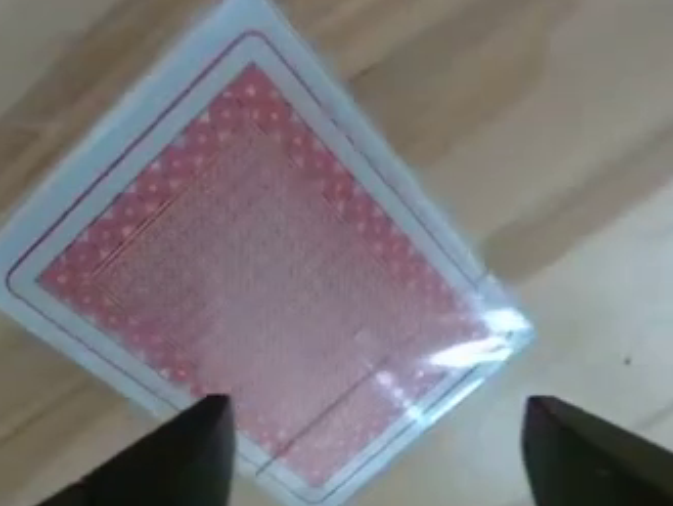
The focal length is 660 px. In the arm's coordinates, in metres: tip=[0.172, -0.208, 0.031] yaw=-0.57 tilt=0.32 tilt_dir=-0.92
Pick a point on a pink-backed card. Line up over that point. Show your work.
Pink-backed card: at (250, 275)
Going straight down, the gripper lands at: (306, 307)
Offset right in the picture ≈ -0.012 m
Offset up in the picture ≈ 0.010 m
Picture right, in the arm's axes = (cos(yaw), sin(yaw)) = (cos(-0.57), sin(-0.57)) = (0.842, -0.540)
Picture up, in the arm's axes = (-sin(yaw), cos(yaw)) = (0.540, 0.842)
Move = offset right * picture right + offset up * picture up = -0.012 * (0.842, -0.540) + 0.010 * (0.540, 0.842) = (-0.005, 0.015) m
New position = tip + move = (0.172, -0.208) + (-0.005, 0.015) = (0.167, -0.193) m
Length of the move = sqrt((-0.005)^2 + 0.015^2) = 0.016 m
Lined up to begin with (within 0.02 m)? 0.016 < 0.02, so yes
